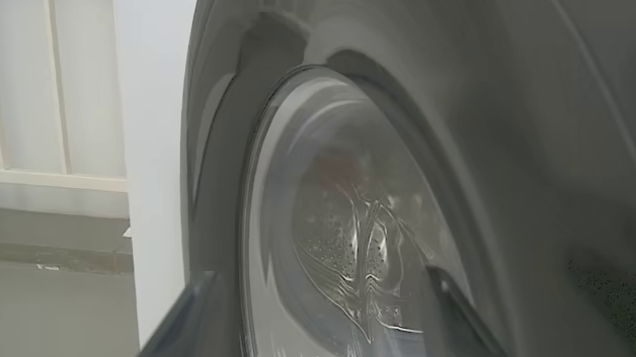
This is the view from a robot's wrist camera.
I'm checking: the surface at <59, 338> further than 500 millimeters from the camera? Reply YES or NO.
YES
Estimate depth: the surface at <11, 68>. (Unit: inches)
Approximately 49.4 inches
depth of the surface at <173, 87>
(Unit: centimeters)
Approximately 43.1 centimeters
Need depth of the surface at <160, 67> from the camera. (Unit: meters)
Approximately 0.431 meters
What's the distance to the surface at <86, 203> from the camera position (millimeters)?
Approximately 1399 millimeters
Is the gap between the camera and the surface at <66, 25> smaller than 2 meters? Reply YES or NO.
YES
